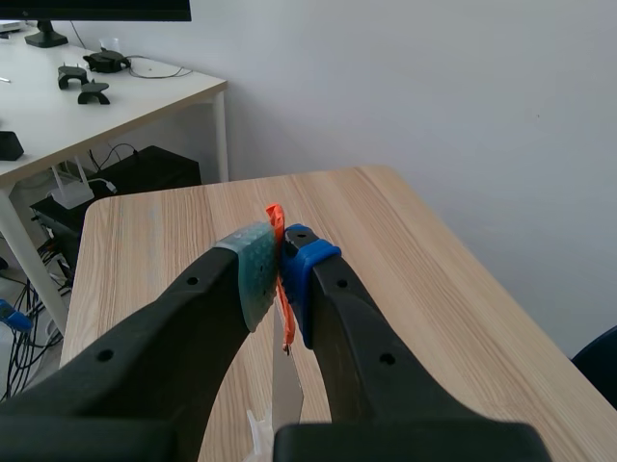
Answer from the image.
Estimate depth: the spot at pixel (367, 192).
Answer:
754 mm.
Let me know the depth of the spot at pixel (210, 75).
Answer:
1208 mm.
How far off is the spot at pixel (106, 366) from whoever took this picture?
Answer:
60 mm.
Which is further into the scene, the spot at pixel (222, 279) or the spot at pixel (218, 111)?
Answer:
The spot at pixel (218, 111).
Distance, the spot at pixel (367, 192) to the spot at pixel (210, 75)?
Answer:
760 mm.
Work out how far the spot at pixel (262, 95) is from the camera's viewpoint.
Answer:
1144 mm.
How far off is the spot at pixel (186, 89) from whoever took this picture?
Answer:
1108 mm.
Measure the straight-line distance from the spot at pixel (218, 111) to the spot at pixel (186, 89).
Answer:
121 mm.
